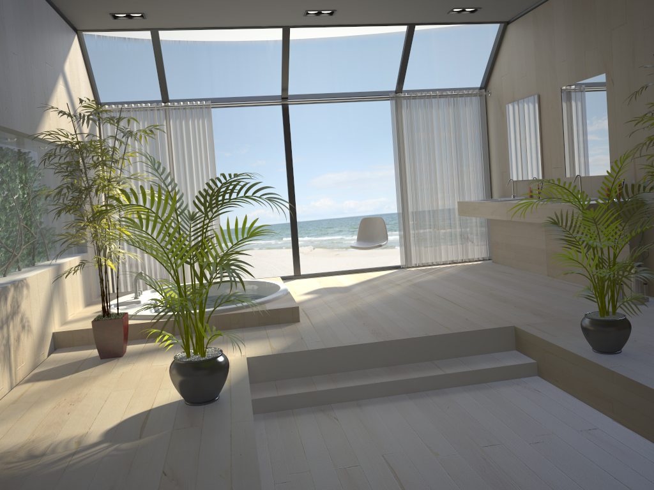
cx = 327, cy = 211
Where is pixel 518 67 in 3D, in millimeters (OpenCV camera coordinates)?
(2093, -1570, 6167)

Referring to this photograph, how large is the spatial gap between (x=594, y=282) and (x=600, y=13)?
265cm

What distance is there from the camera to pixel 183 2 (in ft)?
16.3

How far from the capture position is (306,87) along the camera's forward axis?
1685 centimetres

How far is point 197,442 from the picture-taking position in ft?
7.84

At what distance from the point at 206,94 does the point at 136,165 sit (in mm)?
10647

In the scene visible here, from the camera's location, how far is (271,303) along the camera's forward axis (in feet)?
15.2

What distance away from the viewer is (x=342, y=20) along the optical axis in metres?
5.84

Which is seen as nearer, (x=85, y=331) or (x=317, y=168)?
(x=85, y=331)

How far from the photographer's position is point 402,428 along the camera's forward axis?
2999mm

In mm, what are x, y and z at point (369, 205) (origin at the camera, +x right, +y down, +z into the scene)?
(1278, -180, 17013)

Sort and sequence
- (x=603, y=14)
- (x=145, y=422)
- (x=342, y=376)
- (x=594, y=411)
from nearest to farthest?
(x=145, y=422), (x=594, y=411), (x=342, y=376), (x=603, y=14)

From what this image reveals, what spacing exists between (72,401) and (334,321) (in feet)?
6.54

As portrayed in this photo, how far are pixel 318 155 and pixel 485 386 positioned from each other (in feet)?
45.2

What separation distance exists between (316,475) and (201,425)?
57cm

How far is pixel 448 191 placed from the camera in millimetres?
6807

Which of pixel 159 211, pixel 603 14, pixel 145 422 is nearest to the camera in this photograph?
pixel 145 422

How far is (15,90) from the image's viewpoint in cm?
375

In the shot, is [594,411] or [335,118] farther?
[335,118]

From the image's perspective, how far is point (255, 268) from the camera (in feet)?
55.1

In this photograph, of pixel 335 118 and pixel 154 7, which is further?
pixel 335 118

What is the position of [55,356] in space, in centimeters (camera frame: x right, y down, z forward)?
(-189, 101, 394)

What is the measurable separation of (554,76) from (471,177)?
1707 millimetres
